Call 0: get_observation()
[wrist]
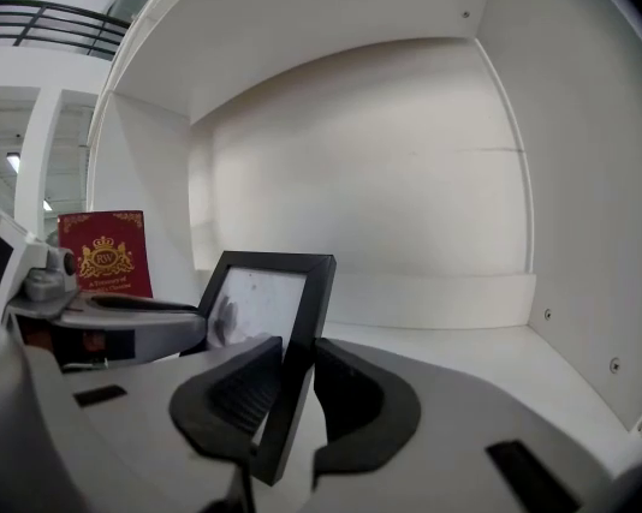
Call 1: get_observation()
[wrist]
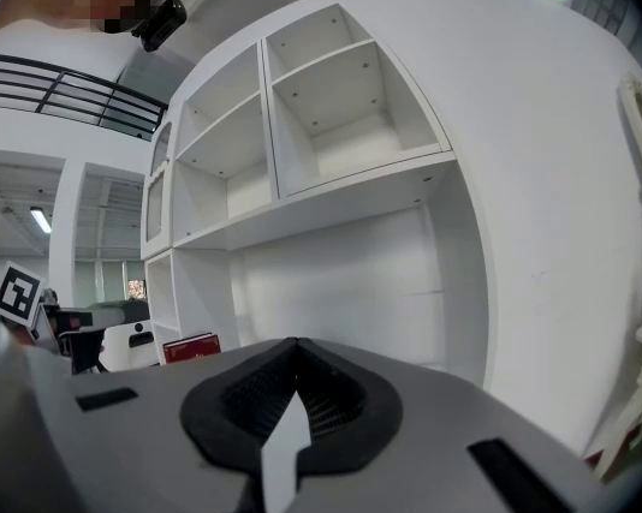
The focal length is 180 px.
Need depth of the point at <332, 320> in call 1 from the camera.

0.562 metres.

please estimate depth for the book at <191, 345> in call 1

0.402 metres.

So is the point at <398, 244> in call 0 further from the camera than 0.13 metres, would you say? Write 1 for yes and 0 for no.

1

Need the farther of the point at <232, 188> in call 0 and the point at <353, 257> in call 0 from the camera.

The point at <232, 188> in call 0.

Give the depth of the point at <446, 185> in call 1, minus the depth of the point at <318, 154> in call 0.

-0.051 metres.

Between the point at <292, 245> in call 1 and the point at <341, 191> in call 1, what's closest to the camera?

The point at <341, 191> in call 1.

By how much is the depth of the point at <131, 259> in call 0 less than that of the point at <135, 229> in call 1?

2.433 metres.

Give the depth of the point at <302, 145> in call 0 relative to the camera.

0.335 metres.

